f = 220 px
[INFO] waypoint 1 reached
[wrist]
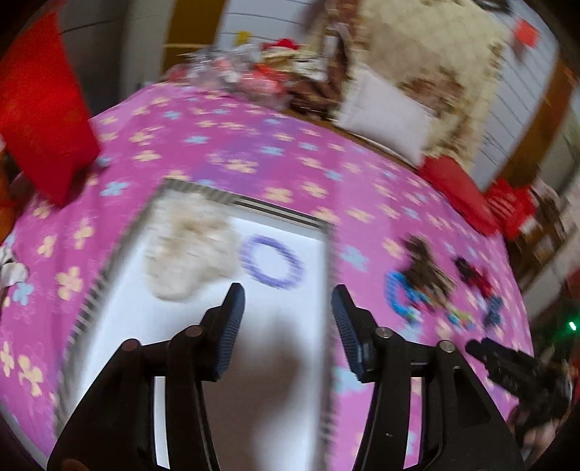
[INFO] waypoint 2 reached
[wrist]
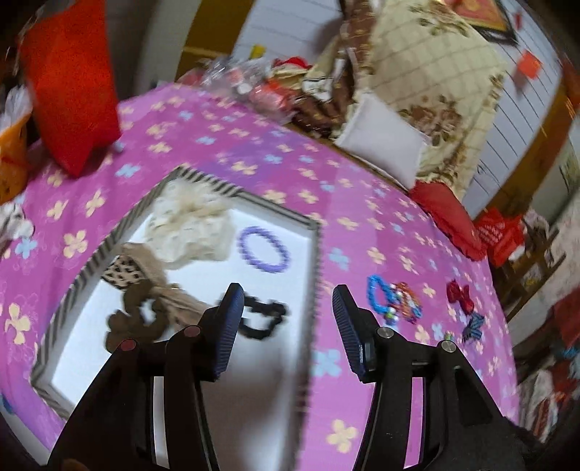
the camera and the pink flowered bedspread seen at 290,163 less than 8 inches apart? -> no
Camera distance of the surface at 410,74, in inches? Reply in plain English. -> Depth: 26.9 inches.
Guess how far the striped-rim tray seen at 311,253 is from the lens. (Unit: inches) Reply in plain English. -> About 11.7 inches.
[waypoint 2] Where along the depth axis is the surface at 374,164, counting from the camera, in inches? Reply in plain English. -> 33.1 inches or so.
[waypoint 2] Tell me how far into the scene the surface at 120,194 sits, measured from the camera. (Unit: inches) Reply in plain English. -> I'd estimate 9.7 inches.
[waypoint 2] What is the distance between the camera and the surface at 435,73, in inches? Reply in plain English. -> Maybe 24.7 inches.
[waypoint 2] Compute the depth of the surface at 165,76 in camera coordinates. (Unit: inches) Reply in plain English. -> 37.7 inches or so.
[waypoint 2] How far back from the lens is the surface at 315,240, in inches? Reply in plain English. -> It's roughly 11.9 inches from the lens.
